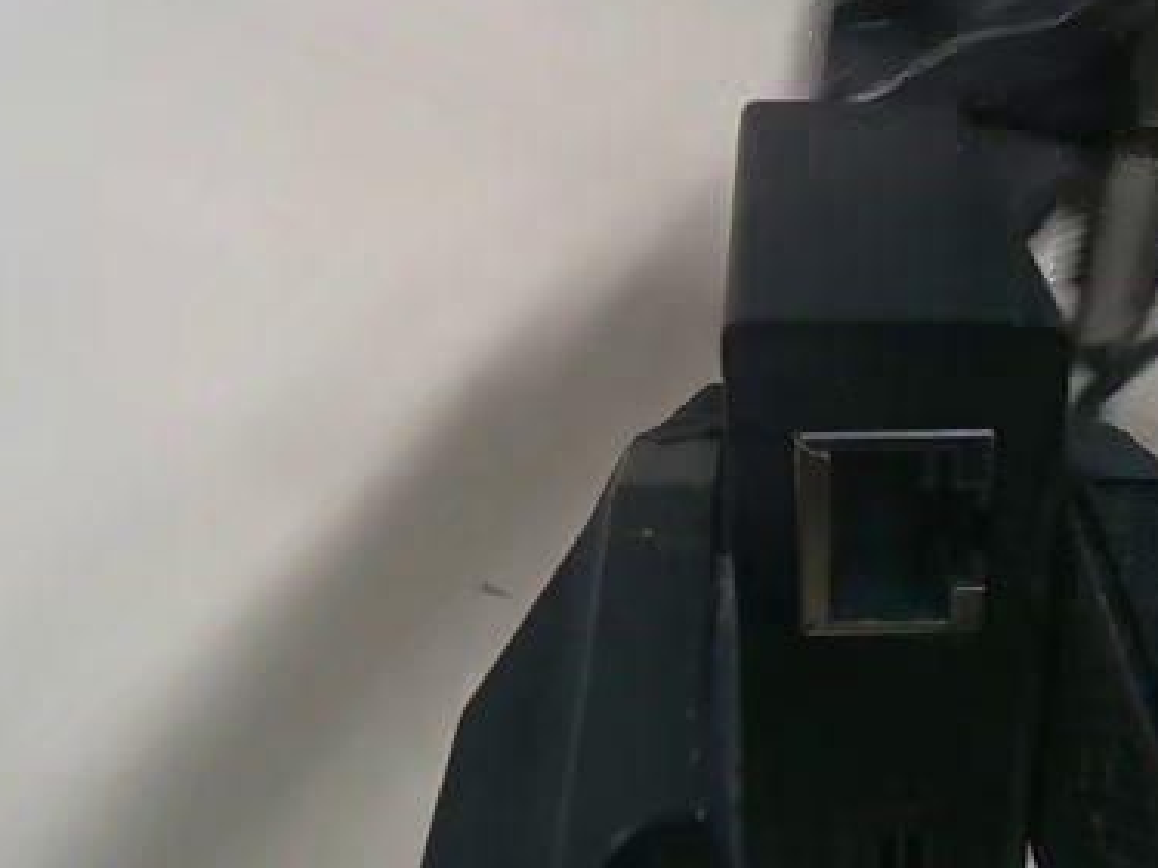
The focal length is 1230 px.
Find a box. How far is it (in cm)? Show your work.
Pixel: (881, 511)
Endpoints: (733, 559), (1048, 559)
Apparent size = 1048 - 733 = 315 px
True size ≈ 1.9 cm
Distance from the camera = focal length · true size / apparent size = 1230 · 1.9 / 315 = 7.4 cm
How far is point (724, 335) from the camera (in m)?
0.07
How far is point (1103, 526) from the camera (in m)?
0.07
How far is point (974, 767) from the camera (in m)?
0.08
